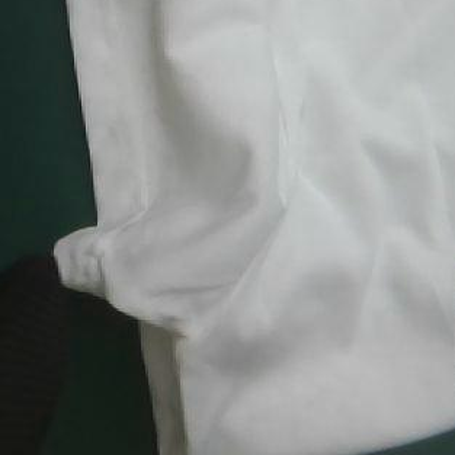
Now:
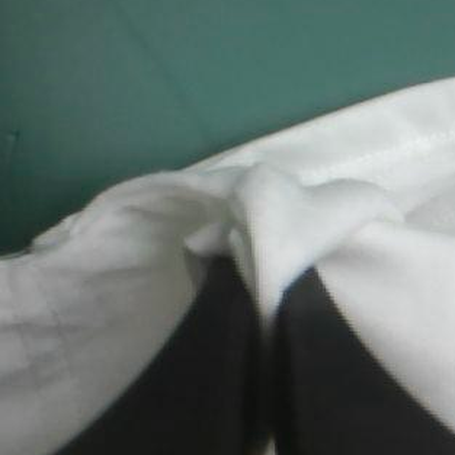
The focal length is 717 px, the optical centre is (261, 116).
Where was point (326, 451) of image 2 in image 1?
on the gripper
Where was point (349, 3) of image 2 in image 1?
out of view
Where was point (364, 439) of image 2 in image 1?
on the gripper
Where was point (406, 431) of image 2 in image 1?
on the gripper
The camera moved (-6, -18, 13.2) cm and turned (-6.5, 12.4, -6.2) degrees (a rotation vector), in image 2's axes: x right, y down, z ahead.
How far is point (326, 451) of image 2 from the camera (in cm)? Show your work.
Match in image 1: it moves with the camera, so can't triangulate
Estimated depth ≈ 6.5 cm
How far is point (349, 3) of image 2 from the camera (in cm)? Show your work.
Match in image 1: out of view, so can't triangulate
Estimated depth ≈ 18.6 cm
